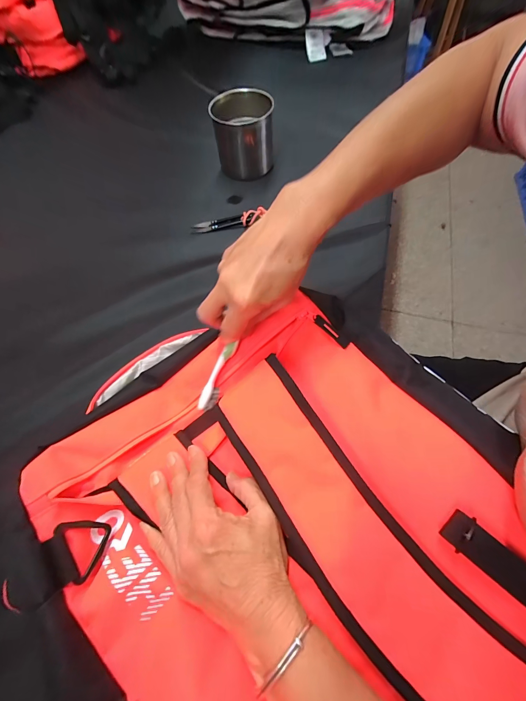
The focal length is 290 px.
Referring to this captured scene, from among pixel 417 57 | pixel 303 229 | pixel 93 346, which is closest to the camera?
pixel 303 229

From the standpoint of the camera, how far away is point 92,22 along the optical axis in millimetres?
690

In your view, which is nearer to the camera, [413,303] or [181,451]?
[181,451]

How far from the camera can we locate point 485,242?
55.48 inches

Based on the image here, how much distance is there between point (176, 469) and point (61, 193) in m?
0.534

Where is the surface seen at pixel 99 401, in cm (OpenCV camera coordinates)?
(-18.0, 5.6, 32.2)

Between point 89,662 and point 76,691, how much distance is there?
1.4cm

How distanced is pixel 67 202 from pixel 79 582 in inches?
22.14

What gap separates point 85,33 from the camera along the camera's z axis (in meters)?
0.716

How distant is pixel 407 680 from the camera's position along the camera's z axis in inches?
8.05

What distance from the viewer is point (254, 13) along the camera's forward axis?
736 millimetres

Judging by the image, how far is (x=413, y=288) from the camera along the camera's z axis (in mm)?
1296

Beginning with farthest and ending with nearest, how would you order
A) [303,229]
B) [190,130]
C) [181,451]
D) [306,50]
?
[306,50] → [190,130] → [181,451] → [303,229]

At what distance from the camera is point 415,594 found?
0.219 m

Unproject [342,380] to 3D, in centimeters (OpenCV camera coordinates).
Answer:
(8.7, 3.3, 31.9)

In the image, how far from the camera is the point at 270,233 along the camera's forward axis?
0.246m

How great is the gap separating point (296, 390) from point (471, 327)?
4.049ft

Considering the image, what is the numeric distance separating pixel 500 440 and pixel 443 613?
14.6 centimetres

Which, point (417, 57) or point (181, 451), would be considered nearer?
point (181, 451)

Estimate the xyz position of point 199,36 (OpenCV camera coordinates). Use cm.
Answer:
(-17.2, -84.7, 78.7)

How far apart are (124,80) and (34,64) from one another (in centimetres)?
22.5

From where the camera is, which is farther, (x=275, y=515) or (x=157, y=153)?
(x=157, y=153)

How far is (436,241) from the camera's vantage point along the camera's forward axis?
1.407m
